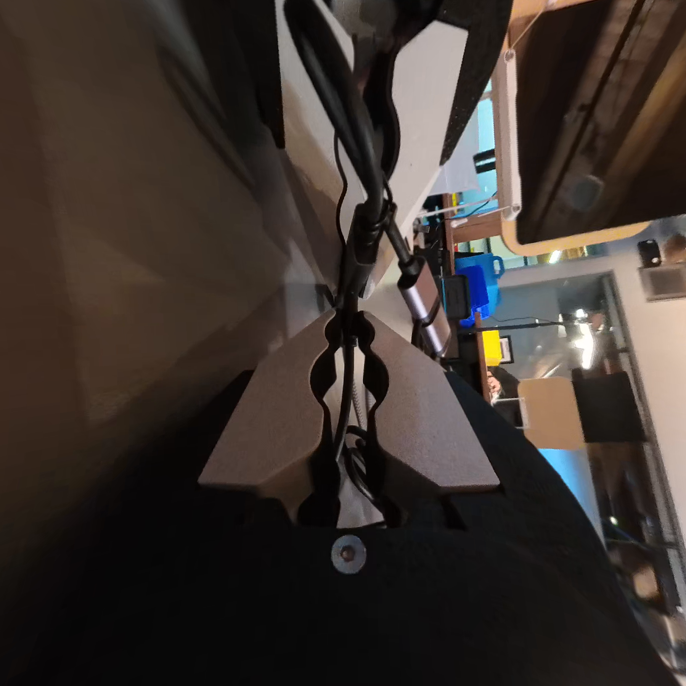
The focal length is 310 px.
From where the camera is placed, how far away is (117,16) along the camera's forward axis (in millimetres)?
85

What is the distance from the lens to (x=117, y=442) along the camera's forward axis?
76mm

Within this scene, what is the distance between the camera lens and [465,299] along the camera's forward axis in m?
0.515

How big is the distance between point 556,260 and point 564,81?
160.83 inches

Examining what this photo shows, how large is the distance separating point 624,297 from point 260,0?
14.795ft

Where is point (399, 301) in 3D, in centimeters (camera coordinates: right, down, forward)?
(7.7, -5.8, 41.5)

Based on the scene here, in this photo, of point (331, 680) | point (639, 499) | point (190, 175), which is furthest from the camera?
point (639, 499)

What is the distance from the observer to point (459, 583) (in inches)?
1.83

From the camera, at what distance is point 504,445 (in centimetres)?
7.1

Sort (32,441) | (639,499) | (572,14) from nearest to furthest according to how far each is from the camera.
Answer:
(32,441)
(572,14)
(639,499)

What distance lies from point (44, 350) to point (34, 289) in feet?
0.041

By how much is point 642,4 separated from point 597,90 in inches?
3.94

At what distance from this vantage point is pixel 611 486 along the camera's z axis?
3014 mm

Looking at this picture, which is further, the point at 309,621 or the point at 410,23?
the point at 410,23

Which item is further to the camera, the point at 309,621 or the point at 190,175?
the point at 190,175

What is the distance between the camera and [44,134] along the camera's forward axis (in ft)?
0.224

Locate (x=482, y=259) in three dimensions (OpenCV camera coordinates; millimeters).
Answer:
(1007, -601, 2169)

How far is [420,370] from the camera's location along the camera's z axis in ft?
0.315

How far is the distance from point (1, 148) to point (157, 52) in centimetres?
6.3

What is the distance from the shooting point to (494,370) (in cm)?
220.2

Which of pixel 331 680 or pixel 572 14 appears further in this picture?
pixel 572 14

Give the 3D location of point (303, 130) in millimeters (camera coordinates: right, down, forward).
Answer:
(-14, -76, 110)

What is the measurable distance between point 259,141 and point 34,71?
88mm
